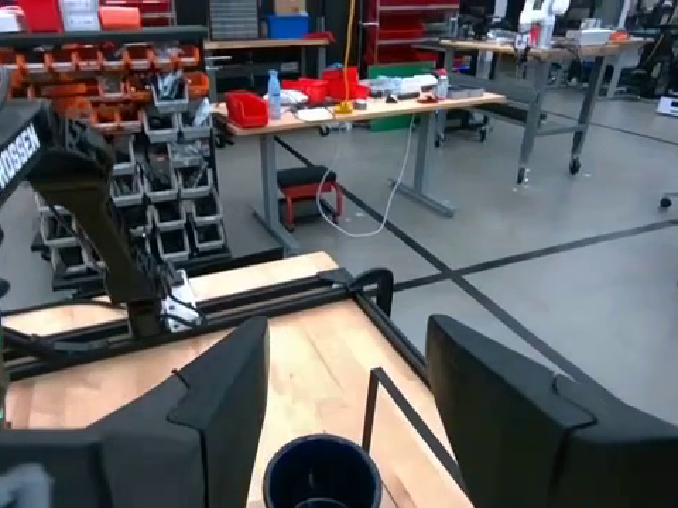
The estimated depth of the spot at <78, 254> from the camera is 2.14 metres.
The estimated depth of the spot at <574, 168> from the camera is 3.87 metres.
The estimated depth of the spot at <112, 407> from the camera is 0.61 metres.
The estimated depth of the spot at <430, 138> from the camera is 3.26 metres.
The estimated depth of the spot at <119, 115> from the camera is 2.01 metres.
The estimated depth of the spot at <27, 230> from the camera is 2.78 metres.
